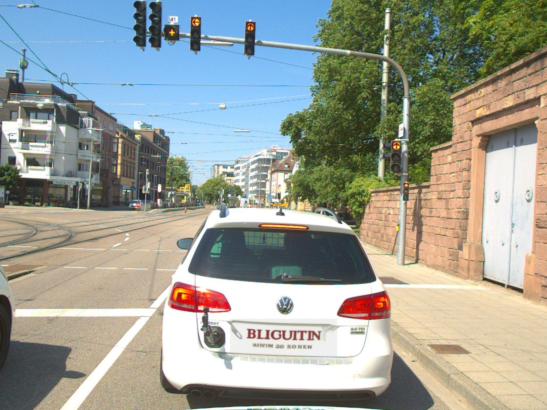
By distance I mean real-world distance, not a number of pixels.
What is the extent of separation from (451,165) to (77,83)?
1353 cm

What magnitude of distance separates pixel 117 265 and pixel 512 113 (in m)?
8.74

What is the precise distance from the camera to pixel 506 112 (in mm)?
10462

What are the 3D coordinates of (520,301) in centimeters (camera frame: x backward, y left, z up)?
(-879, -389, -145)

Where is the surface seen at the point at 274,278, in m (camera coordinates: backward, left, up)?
(-3.65, 0.00, -0.46)

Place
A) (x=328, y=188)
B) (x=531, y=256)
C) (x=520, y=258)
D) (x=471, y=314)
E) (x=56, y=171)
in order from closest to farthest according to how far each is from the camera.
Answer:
(x=471, y=314) → (x=531, y=256) → (x=520, y=258) → (x=328, y=188) → (x=56, y=171)

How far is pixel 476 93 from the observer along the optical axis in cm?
1172

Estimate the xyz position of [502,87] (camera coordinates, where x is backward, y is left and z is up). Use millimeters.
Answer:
(-10502, -4314, 2106)

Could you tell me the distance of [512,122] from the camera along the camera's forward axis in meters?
10.2

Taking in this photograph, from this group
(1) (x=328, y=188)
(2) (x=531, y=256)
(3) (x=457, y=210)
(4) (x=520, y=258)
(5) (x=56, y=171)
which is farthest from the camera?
(5) (x=56, y=171)

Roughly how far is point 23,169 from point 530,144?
67.4 m

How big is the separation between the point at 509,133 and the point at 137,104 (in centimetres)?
3506

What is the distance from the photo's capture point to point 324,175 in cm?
3974

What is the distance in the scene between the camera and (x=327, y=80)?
23900 millimetres

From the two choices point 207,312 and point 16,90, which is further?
point 16,90

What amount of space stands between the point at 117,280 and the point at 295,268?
7355 millimetres

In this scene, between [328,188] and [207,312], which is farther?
[328,188]

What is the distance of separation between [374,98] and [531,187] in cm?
1534

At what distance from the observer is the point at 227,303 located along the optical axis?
361cm

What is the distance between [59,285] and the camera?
9.52 m

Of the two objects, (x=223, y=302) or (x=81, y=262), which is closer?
(x=223, y=302)

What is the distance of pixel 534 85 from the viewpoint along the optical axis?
30.4 ft

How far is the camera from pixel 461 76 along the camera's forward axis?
23.8 meters
